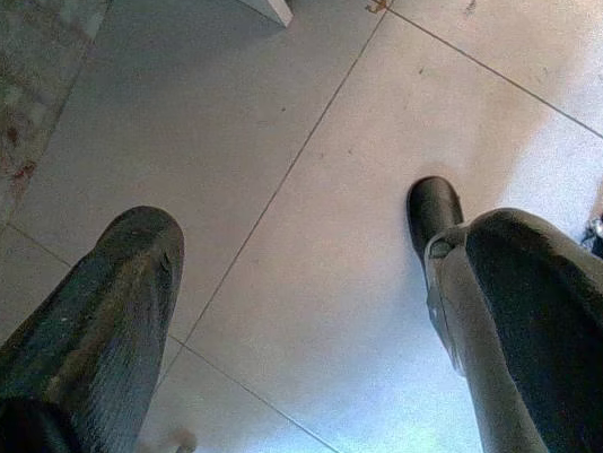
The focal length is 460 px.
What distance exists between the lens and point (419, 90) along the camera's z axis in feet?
2.029

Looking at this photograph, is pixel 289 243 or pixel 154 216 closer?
pixel 154 216

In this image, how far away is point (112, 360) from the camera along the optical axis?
0.065 metres

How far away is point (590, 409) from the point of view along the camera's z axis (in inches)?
2.62

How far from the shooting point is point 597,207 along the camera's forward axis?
59.3 cm

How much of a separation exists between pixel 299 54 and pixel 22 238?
0.585 m

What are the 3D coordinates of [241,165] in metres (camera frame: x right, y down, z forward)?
(-0.091, -0.092, 0.694)

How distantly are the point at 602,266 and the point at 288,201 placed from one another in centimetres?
61.3

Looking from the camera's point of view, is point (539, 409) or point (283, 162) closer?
point (539, 409)

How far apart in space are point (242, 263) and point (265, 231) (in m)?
0.065

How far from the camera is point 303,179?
675 millimetres

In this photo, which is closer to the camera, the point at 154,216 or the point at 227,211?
the point at 154,216

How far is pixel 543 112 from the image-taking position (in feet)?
1.936

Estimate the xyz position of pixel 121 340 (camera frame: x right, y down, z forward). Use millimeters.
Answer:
(-26, 17, 68)

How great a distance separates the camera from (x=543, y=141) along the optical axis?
1.952 feet

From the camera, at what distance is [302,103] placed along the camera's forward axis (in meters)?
0.659

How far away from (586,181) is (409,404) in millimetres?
391

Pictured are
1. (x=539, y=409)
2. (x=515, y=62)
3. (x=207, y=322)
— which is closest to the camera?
(x=539, y=409)

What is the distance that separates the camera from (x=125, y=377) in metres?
0.070

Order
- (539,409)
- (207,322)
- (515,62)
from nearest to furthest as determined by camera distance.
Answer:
(539,409)
(515,62)
(207,322)

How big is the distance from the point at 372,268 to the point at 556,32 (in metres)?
0.388

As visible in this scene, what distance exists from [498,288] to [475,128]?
0.570 m

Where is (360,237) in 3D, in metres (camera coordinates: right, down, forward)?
(0.085, 0.015, 0.665)
